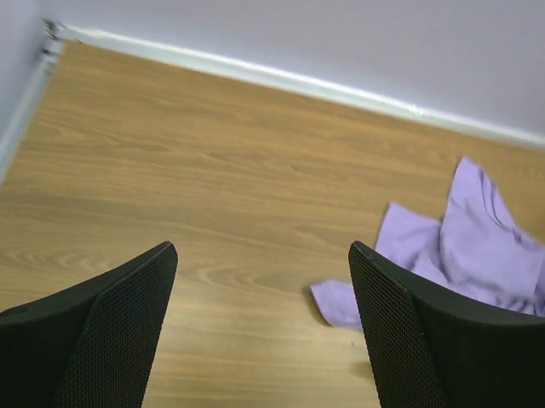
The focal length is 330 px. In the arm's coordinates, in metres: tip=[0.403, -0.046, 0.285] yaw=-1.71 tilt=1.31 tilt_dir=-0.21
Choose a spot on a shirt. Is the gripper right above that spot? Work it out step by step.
Shirt: at (477, 246)
Spot straight below the gripper: (216, 316)
Offset right in the image ≈ 0.341 m
Offset up in the image ≈ 0.091 m
Image right, in the arm's axes = (cos(yaw), sin(yaw)) = (cos(-1.71), sin(-1.71)) = (-0.139, -0.990)
Image up, in the arm's axes = (-sin(yaw), cos(yaw)) = (0.990, -0.139)
Move = offset right × image right + offset up × image up = 0.341 × (-0.139, -0.990) + 0.091 × (0.990, -0.139) = (0.043, -0.350) m
Goal = tip + move = (0.403, -0.046) + (0.043, -0.350) = (0.446, -0.396) m
Length of the move = √(0.043² + (-0.350)²) = 0.353 m
Lined up (within 0.02 m)? 0.353 ≥ 0.02, so no
